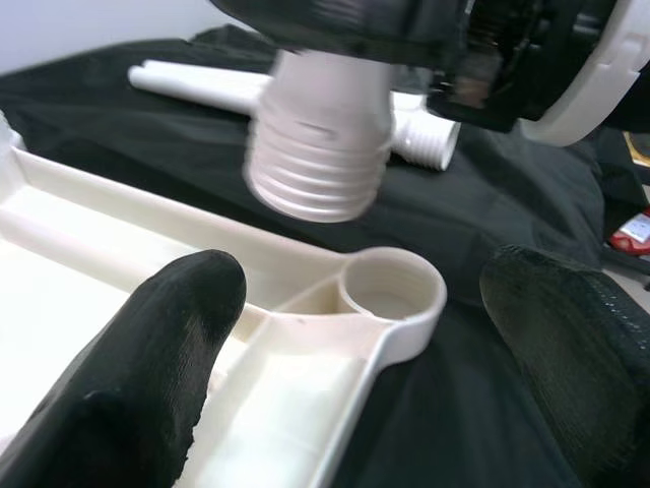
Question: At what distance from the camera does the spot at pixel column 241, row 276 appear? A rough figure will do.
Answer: 0.10 m or so.

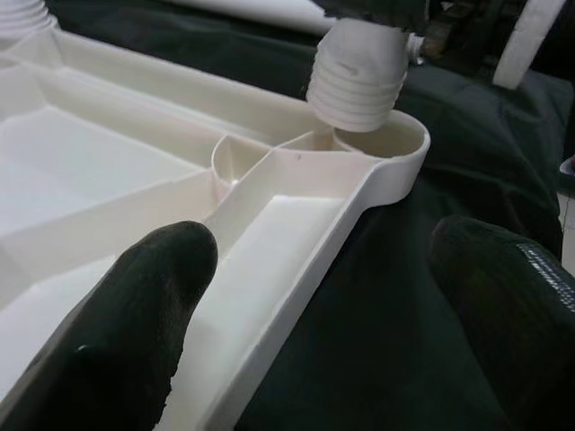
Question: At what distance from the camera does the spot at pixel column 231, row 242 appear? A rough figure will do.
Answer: 0.19 m or so.

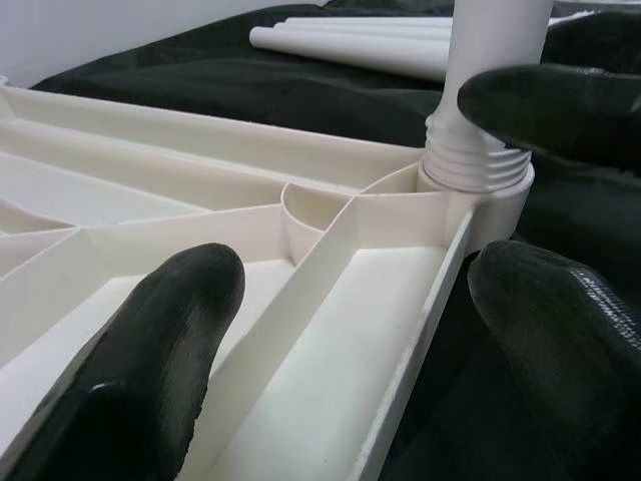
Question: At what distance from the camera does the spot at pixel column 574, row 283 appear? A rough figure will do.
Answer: 0.07 m or so.

